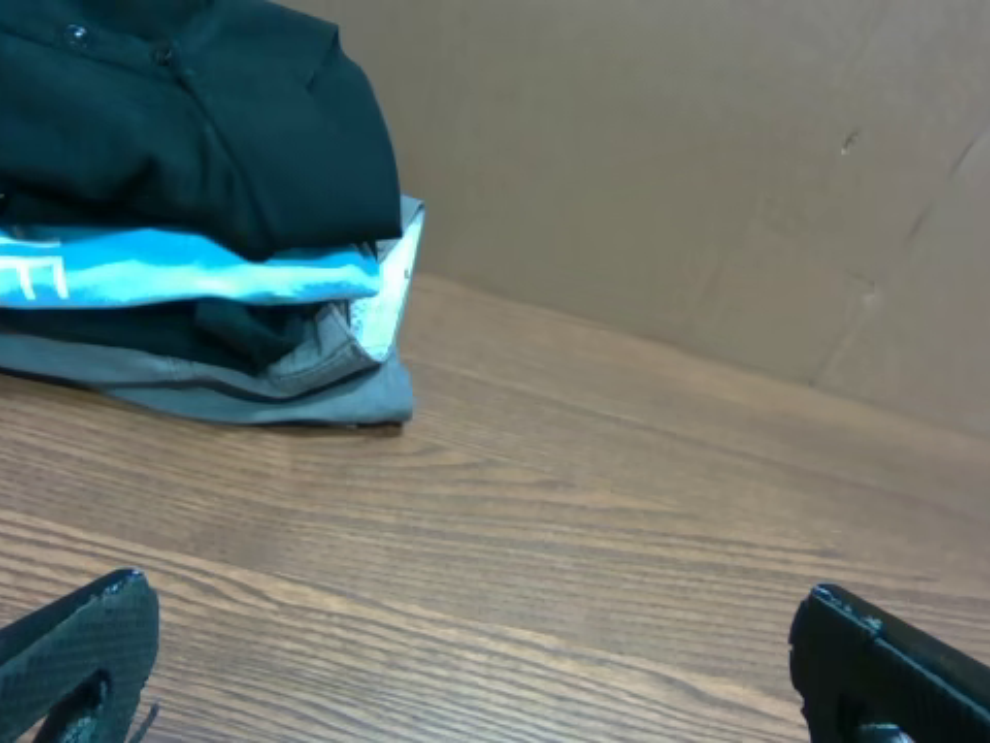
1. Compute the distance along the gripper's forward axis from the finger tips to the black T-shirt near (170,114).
Roughly 25.5 cm.
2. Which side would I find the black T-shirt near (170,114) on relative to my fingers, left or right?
Left.
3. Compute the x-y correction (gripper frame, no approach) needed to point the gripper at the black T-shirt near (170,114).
Left by 14.3 cm, then up by 4.5 cm.
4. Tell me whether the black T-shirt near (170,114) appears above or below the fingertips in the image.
Above.
